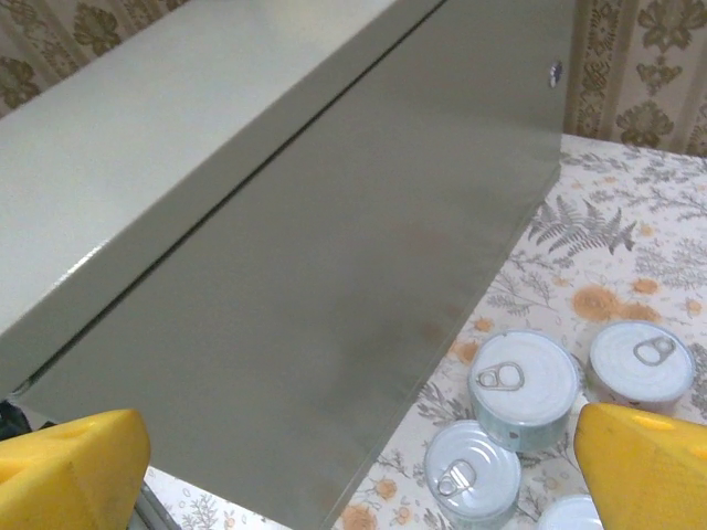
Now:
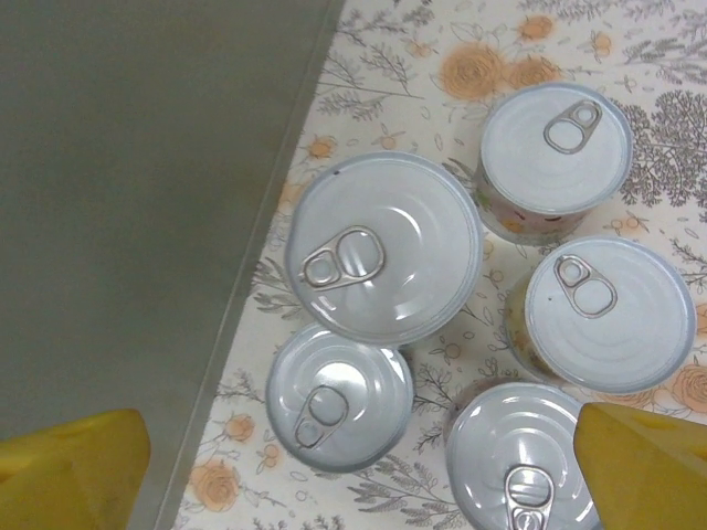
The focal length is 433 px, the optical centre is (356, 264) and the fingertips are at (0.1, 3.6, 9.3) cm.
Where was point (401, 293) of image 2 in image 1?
[528, 401]
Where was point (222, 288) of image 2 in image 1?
[398, 394]
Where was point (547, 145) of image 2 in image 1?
[635, 357]
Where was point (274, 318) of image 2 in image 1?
[427, 422]
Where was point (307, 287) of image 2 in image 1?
[479, 385]
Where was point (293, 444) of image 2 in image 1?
[435, 491]
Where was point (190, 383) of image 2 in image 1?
[362, 449]
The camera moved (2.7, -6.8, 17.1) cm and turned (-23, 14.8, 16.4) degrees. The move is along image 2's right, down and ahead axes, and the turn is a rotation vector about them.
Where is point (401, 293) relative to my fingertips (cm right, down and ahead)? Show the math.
In image 1: (528, 401)
Lens distortion: small
Without the rotation = (528, 401) rotated by (23, -14.8, -16.4) degrees = (410, 187)
Parallax in y = 187 - 293 = -106 px
Pixels from centre = 187 - 264 = -77 px
Depth = (focal length * move down - pixels from centre * move ahead) / parallax = (433 * (-6.8) - (-77) * 17.1) / (-106) = (-2944.4 - (-1316.7)) / (-106) = -1627.7 / (-106) = 15.4 cm
Right of the camera = (x - centre x) * depth / focal length = (401 - 356) * 15.4 / 433 = 1.6 cm
Down from the camera = (y - centre y) * depth / focal length = (293 - 264) * 15.4 / 433 = 1.0 cm
Offset = (right, down, depth) - fingertips = (1.6, 1.0, 15.4) - (0.1, 3.6, 9.3) = (1.5, -2.6, 6.1) cm
Between the fingers? no
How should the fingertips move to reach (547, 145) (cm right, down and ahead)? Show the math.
In image 1: (635, 357)
Lens distortion: too large to triangulate
Estimated depth ≈ 22.4 cm
Right of the camera = (x - centre x) * depth / focal length = (547 - 356) * 22.4 / 433 = 9.9 cm
Down from the camera = (y - centre y) * depth / focal length = (145 - 264) * 22.4 / 433 = -6.2 cm
Offset = (right, down, depth) - fingertips = (9.9, -6.2, 22.4) - (0.1, 3.6, 9.3) = (9.8, -9.8, 13.1) cm
Between the fingers? no
